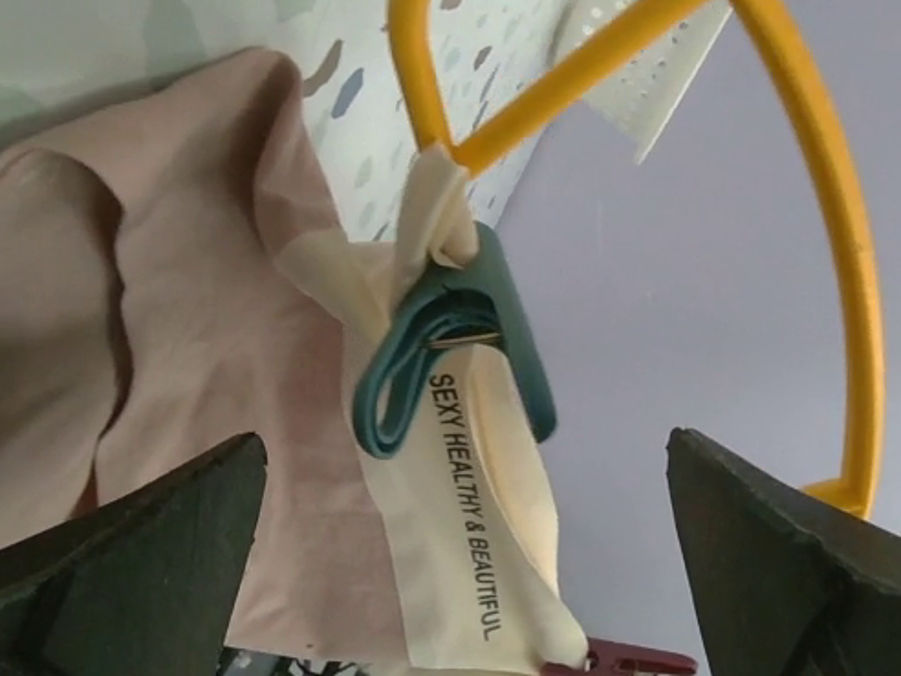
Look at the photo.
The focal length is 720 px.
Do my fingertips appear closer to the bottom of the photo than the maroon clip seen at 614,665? No.
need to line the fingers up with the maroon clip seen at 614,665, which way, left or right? Right, no doubt.
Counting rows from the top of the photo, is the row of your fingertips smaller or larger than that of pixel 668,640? The row number is smaller for the fingertips.
